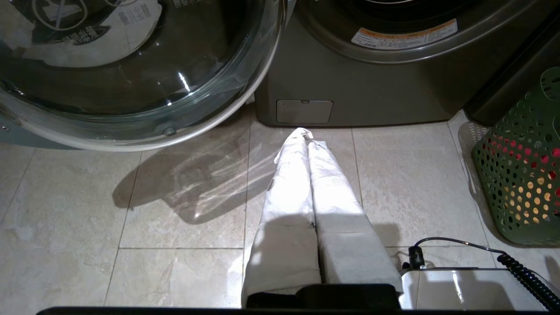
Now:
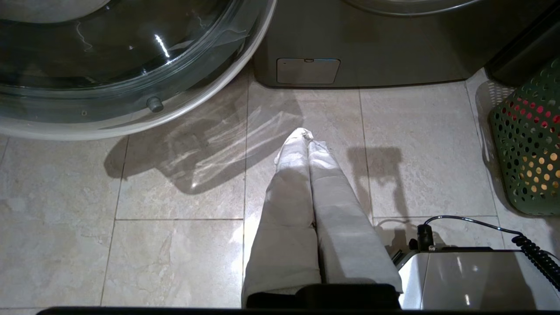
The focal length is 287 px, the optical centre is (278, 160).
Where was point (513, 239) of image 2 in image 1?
[498, 258]
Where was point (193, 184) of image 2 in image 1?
[196, 215]
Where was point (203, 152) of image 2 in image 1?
[207, 184]
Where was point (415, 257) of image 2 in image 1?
[407, 274]
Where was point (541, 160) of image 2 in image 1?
[520, 189]
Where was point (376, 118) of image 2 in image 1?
[368, 154]
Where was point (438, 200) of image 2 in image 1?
[430, 230]
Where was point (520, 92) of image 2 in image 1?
[495, 130]
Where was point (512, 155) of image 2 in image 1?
[495, 187]
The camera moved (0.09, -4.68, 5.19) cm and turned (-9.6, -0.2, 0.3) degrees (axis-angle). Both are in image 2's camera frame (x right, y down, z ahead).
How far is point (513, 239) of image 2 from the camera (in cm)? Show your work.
Same point in image 1: (498, 258)
Lens distortion: small
Corrected for the turn = (498, 258) rotated by (9.6, 0.2, -0.3) degrees = (491, 206)
Shift in y = 206 - 239 = -33 px
Pixels from centre = 206 - 160 = 46 px
Depth = (focal length × move down - pixels from centre × move ahead) / shift = (287 × (-4.68) - 46 × 5.19) / (-33) = (-1343.16 - 238.74) / (-33) = -1581.9 / (-33) = 47.9 cm
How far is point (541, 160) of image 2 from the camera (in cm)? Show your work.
Same point in image 1: (520, 189)
Lens distortion: too large to triangulate
Estimated depth ≈ 63.4 cm
